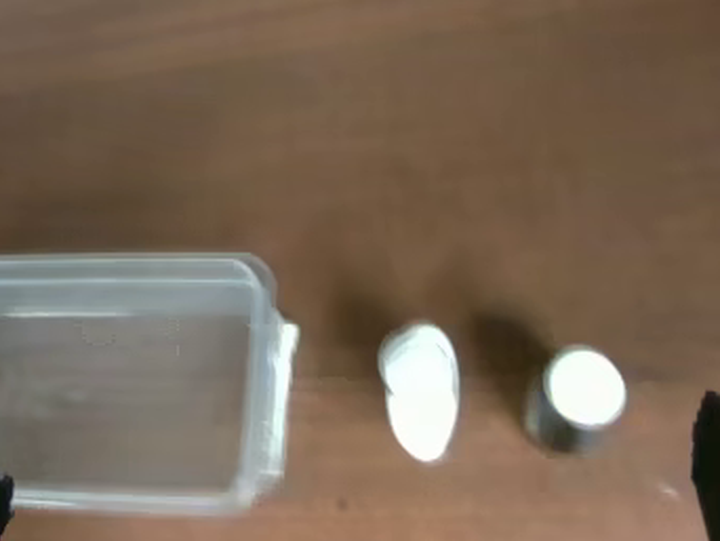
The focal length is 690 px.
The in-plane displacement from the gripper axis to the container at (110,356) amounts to 141 mm to the left and 226 mm down.
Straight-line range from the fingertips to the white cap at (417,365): 221 mm.
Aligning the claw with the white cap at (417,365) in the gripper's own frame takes 46 mm to the right and 125 mm down.
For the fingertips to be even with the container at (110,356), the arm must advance 309 mm.
